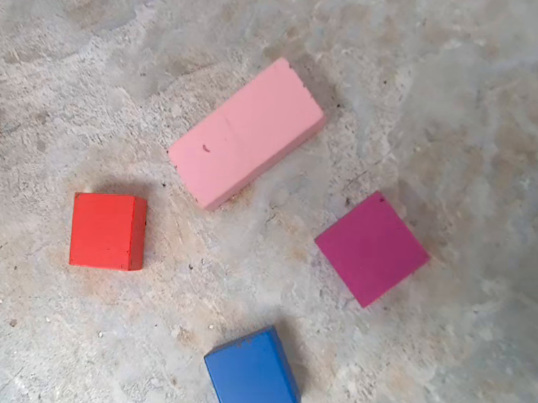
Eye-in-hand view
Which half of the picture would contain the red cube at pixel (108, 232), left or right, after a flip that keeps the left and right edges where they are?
Left.

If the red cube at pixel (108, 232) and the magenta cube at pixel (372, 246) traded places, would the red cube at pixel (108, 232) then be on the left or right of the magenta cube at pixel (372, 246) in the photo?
Right.

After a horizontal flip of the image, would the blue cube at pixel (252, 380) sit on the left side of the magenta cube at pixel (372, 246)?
No.

